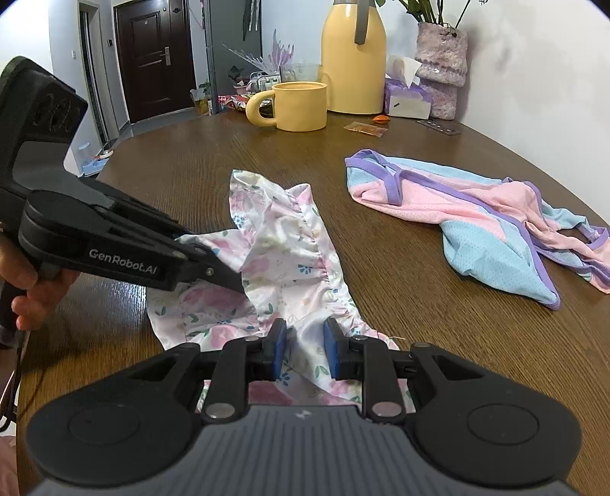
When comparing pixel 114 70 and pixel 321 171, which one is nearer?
pixel 321 171

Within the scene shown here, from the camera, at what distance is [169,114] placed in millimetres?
3443

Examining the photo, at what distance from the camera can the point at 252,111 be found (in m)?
0.42

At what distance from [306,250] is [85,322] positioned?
182mm

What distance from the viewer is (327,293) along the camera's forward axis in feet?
0.49

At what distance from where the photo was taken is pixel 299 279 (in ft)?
0.49

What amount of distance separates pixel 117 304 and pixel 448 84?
0.72 meters

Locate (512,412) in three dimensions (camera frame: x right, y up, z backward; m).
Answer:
(0.047, -0.035, -0.045)

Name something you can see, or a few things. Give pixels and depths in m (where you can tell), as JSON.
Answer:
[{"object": "pink floral frilled garment", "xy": [282, 263], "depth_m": 0.148}, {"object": "pink vase", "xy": [442, 72], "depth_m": 0.483}, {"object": "tissue box", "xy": [406, 99], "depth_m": 0.510}, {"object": "brown wooden table", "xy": [440, 340]}, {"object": "yellow mug", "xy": [293, 104], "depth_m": 0.419}, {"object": "yellow jug", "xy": [352, 61], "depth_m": 0.453}]

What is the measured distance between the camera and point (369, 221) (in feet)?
0.84

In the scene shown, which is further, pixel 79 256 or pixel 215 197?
pixel 215 197

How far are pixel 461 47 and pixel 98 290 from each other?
2.502 ft

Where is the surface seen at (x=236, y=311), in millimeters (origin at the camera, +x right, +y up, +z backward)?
(-39, -30, -157)

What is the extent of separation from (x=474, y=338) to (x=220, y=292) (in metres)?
0.17

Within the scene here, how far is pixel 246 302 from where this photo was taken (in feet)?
0.52

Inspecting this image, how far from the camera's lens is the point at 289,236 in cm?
15.1

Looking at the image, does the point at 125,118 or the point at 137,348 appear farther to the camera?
the point at 125,118

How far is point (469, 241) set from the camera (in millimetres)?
199
